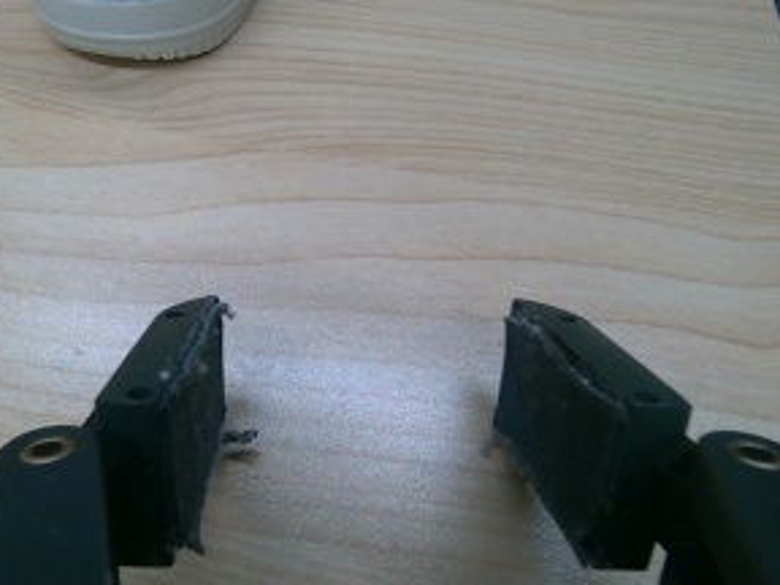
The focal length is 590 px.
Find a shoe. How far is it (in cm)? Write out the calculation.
Location: (150, 31)
Opposite edges: (47, 29), (236, 29)
Span in pixels = 236 − 47 = 189 px
Actual span ≈ 4.9 cm
Depth = focal length × actual span ÷ span in pixels = 590 × 4.9 ÷ 189 = 15.3 cm
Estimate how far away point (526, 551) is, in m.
0.10
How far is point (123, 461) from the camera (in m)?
0.06
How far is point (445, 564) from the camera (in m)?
0.10
